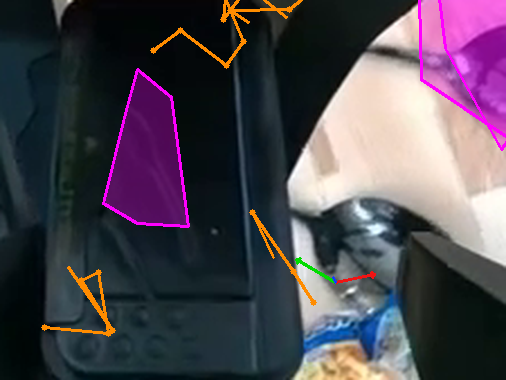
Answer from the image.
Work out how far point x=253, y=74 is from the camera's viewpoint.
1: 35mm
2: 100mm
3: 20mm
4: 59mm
2

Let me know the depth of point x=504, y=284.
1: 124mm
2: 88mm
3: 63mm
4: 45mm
2

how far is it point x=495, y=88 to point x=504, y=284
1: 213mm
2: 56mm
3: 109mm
1

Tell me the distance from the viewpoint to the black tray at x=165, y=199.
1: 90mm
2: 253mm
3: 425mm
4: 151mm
1

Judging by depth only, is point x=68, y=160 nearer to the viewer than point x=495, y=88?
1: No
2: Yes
2

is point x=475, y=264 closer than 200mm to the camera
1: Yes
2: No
1

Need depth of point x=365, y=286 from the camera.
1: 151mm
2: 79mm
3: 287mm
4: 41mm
3

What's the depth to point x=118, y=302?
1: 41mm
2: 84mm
2

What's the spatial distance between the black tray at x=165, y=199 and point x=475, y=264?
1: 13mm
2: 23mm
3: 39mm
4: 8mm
3

